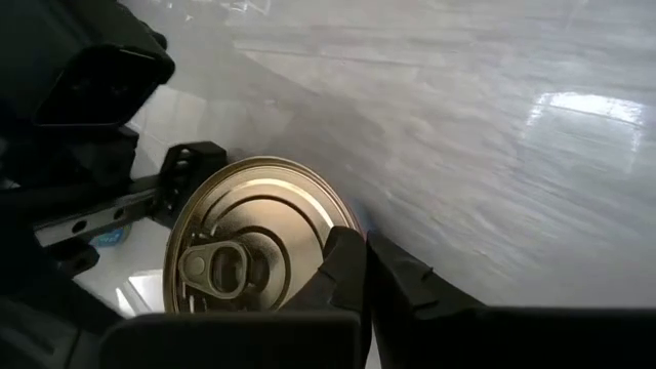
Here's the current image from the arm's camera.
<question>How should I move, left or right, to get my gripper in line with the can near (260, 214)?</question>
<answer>left</answer>
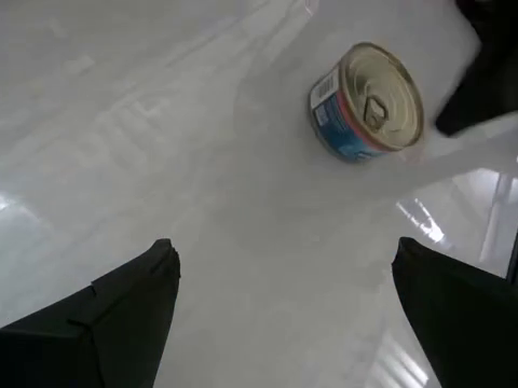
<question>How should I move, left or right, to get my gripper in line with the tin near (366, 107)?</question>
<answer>right</answer>
